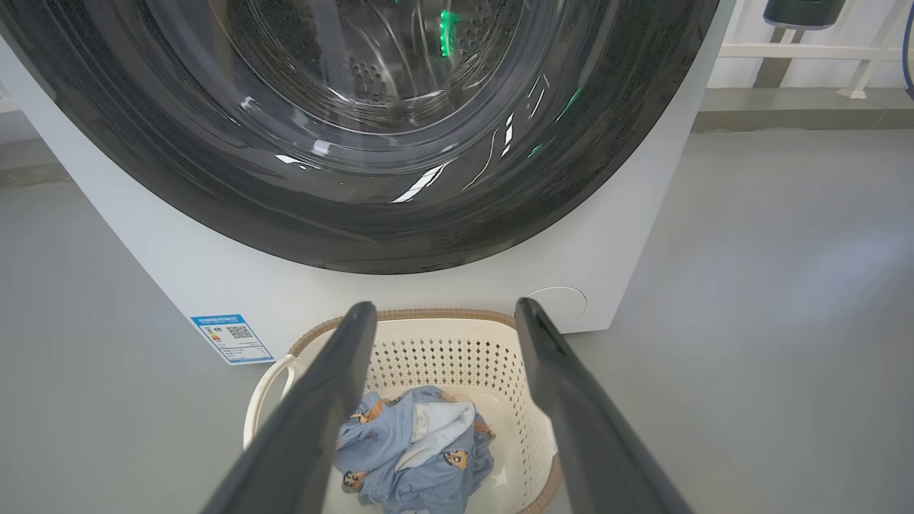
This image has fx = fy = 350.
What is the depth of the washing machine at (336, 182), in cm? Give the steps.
Actual size ≈ 56.6 cm
Opposite edges: (76, 182), (669, 182)
Size in the image = 669 - 76 = 593 px
Distance = focal length * actual size / size in the image = 350 * 56.6 / 593 = 33.4 cm
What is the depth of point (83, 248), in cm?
76.7
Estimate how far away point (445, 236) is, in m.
0.337
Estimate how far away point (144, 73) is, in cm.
24.8
